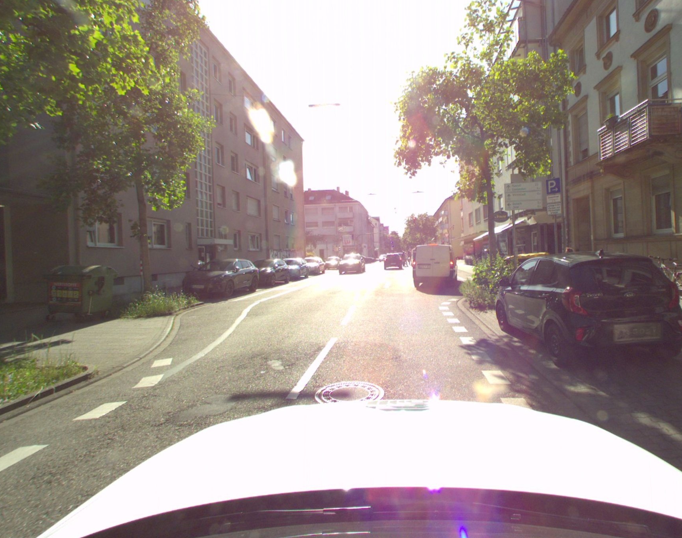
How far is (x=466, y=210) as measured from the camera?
41393 mm

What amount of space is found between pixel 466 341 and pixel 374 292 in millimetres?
9134

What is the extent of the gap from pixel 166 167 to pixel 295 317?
5776mm

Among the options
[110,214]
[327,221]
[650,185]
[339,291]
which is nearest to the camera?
[650,185]

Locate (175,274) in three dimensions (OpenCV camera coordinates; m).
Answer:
(-8.37, 0.23, 21.20)

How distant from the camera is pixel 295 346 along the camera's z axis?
6.88 m

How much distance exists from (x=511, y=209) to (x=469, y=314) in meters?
3.24

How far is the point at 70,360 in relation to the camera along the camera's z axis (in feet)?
20.9

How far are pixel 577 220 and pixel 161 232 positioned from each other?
1987 centimetres

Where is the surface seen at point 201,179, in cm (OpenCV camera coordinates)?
(-820, -536, 2435)

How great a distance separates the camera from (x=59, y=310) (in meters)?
10.9

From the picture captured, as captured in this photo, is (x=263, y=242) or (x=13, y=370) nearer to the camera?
(x=13, y=370)

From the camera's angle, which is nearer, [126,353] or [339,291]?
[126,353]

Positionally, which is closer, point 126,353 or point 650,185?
point 126,353

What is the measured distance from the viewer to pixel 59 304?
10.9 m

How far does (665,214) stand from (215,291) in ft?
53.4

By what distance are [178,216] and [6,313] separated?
374 inches

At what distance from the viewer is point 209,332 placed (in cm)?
918

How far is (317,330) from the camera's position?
816 cm

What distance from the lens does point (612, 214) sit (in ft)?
41.4

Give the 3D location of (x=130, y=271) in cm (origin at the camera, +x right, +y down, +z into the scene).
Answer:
(-890, 8, 1795)

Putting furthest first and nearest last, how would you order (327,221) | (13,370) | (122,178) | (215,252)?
1. (327,221)
2. (215,252)
3. (122,178)
4. (13,370)

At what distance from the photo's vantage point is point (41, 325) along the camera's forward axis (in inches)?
426
